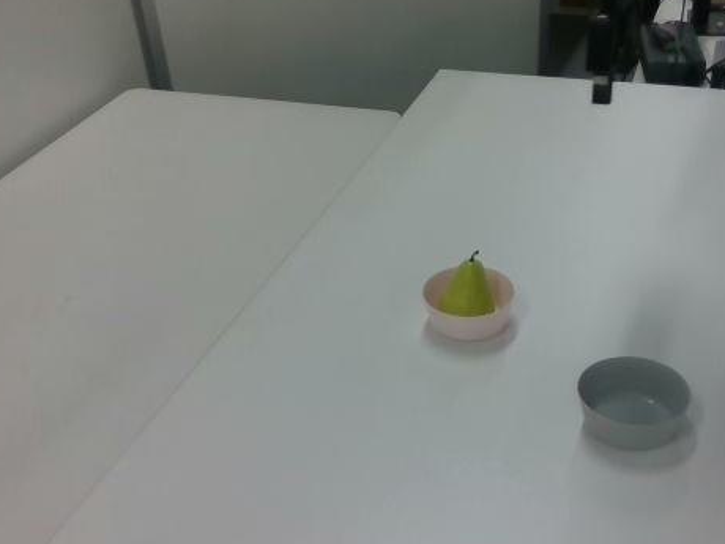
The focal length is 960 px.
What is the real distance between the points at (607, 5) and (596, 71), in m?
0.070
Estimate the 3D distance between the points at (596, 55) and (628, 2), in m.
0.071
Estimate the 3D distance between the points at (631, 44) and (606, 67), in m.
0.119
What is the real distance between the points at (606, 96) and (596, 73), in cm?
3.7
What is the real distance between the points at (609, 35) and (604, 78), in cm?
5.4
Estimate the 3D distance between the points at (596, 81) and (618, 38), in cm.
5.1
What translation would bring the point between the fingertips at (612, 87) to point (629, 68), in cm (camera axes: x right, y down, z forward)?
2.6, -2.8, 2.3
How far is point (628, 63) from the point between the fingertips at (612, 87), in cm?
4.6
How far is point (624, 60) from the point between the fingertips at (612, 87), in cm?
4.6
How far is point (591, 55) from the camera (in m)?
1.032
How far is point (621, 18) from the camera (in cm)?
104.6
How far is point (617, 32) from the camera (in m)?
1.047
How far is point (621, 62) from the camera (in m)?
1.141
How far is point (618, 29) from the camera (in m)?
1.045
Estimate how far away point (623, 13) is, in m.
1.048
